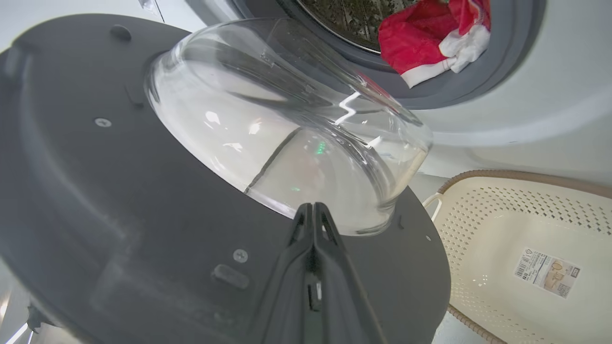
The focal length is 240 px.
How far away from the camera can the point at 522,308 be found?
0.38 metres

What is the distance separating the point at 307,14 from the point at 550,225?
1.792ft

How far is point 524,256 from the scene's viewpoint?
404mm

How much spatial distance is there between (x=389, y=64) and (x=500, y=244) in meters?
0.40

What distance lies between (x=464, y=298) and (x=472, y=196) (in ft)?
0.63

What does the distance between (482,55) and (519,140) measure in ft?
0.38

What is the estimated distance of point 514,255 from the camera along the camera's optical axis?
41.7cm

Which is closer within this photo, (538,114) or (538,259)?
(538,114)

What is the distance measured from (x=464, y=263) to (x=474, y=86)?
39.1cm

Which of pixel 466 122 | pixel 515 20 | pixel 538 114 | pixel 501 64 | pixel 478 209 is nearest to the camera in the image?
pixel 515 20

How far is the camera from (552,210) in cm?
37.1

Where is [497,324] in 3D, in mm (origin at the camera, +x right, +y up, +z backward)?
(290, -232, -340)

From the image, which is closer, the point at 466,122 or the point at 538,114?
the point at 538,114

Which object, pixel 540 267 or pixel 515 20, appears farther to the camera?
pixel 540 267

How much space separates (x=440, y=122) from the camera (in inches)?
14.68

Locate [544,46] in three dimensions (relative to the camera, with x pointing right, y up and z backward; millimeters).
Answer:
(183, 97, -169)

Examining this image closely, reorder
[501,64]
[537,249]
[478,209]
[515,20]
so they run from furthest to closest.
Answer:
[478,209], [537,249], [501,64], [515,20]

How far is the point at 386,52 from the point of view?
0.38 meters

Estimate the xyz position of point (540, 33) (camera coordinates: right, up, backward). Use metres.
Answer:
(0.171, 0.102, -0.161)

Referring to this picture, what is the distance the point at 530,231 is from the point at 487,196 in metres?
0.09

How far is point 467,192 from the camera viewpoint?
456mm

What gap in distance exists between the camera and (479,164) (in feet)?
1.37

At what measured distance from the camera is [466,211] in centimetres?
47.3
